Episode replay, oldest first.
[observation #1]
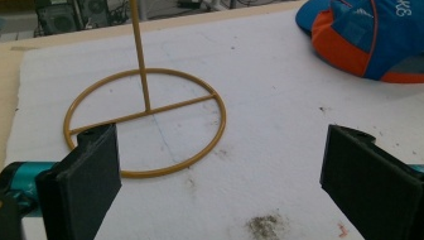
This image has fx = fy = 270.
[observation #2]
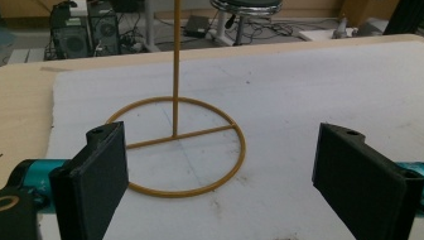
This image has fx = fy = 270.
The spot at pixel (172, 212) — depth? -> Roughly 233 millimeters.
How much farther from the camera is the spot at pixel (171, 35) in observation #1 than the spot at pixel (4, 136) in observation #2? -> 108 millimeters.
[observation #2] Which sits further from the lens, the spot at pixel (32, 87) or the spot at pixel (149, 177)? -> The spot at pixel (32, 87).
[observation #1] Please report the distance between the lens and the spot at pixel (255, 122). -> Roughly 283 millimeters.
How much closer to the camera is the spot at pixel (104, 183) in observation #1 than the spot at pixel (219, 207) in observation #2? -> 159 millimeters.
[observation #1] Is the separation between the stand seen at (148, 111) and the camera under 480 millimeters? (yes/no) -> Yes.
